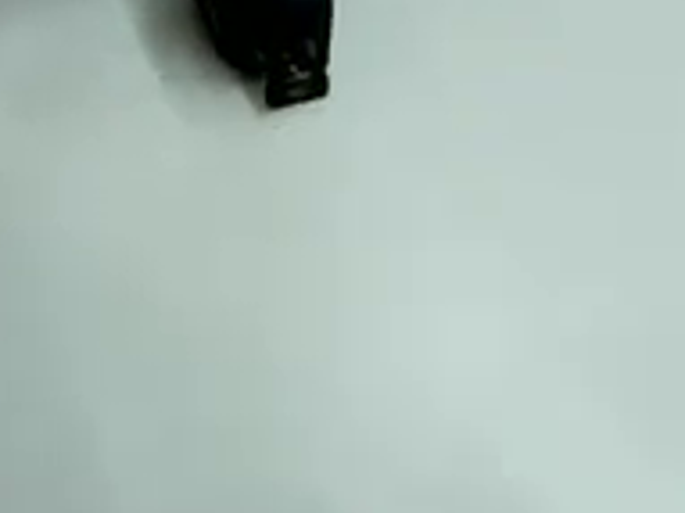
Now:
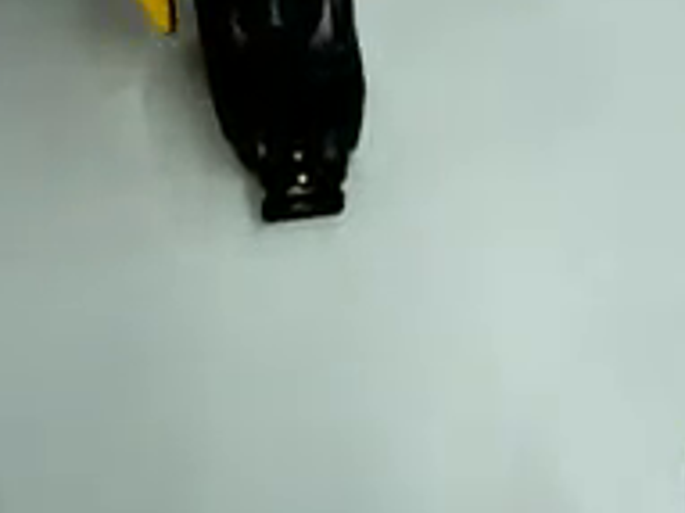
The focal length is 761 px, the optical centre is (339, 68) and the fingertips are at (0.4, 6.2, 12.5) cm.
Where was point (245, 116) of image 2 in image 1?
[240, 35]
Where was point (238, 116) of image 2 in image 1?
[233, 37]
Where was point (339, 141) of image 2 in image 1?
[317, 45]
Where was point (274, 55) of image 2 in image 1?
out of view
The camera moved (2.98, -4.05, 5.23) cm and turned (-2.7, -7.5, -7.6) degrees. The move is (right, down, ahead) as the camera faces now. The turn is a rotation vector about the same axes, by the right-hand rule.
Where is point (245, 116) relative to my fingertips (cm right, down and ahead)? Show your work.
Match in image 1: (240, 35)
Lens distortion: small
Without the rotation = (240, 35) rotated by (2.7, 7.5, 7.6) degrees = (347, -7)
Shift in y = -7 - 116 = -123 px
Pixels from centre = -7 - 68 = -75 px
Depth = (focal length * move down - pixels from centre * move ahead) / shift = (761 * (-4.05) - (-75) * 5.23) / (-123) = (-3082.05 - (-392.25)) / (-123) = -2689.8 / (-123) = 21.9 cm
Right of the camera = (x - centre x) * depth / focal length = (245 - 339) * 21.9 / 761 = -2.7 cm
Down from the camera = (y - centre y) * depth / focal length = (116 - 68) * 21.9 / 761 = 1.4 cm
Offset = (right, down, depth) - fingertips = (-2.7, 1.4, 21.9) - (0.4, 6.2, 12.5) = (-3.1, -4.8, 9.4) cm
Between the fingers? no
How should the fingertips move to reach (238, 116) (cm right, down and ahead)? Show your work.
Match in image 1: (233, 37)
Lens distortion: small
Without the rotation = (233, 37) rotated by (2.7, 7.5, 7.6) degrees = (340, -6)
Shift in y = -6 - 116 = -122 px
Pixels from centre = -6 - 68 = -74 px
Depth = (focal length * move down - pixels from centre * move ahead) / shift = (761 * (-4.05) - (-74) * 5.23) / (-122) = (-3082.05 - (-387.02)) / (-122) = -2695.03 / (-122) = 22.1 cm
Right of the camera = (x - centre x) * depth / focal length = (238 - 339) * 22.1 / 761 = -2.9 cm
Down from the camera = (y - centre y) * depth / focal length = (116 - 68) * 22.1 / 761 = 1.4 cm
Offset = (right, down, depth) - fingertips = (-2.9, 1.4, 22.1) - (0.4, 6.2, 12.5) = (-3.3, -4.8, 9.6) cm
Between the fingers? no
